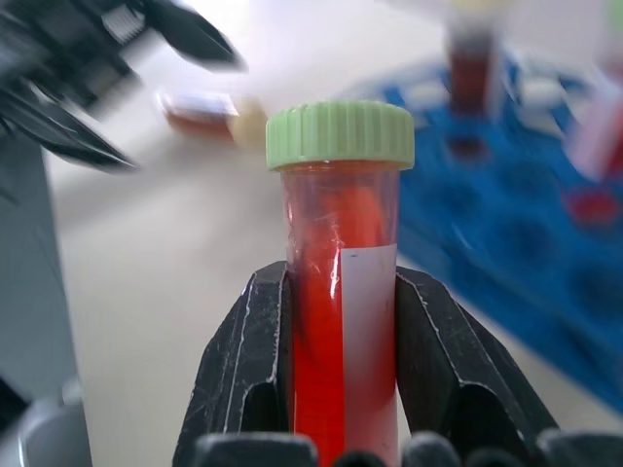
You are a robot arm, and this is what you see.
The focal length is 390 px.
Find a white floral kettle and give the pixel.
not found
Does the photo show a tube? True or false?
true
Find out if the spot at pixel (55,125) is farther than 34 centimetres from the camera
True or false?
false
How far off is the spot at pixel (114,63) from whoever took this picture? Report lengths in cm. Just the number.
19.6
